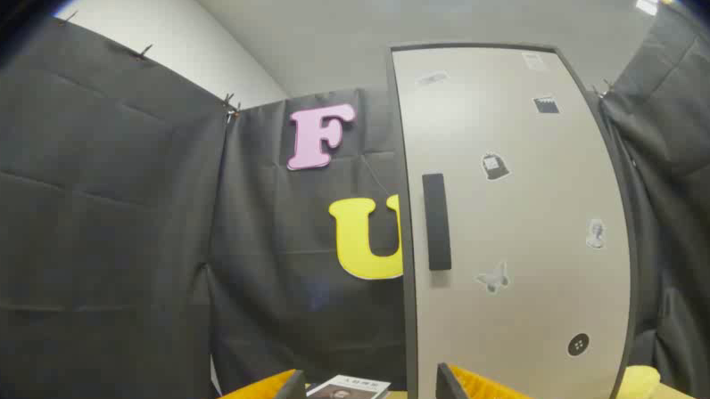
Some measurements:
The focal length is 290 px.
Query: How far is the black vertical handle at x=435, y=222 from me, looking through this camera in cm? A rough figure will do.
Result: 39
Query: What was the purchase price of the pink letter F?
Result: The photo cannot show that.
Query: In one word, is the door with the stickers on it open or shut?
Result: Shut
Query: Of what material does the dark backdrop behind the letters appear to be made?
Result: It appears to be made of fabric.
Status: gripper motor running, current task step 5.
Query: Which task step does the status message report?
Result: Step 5.
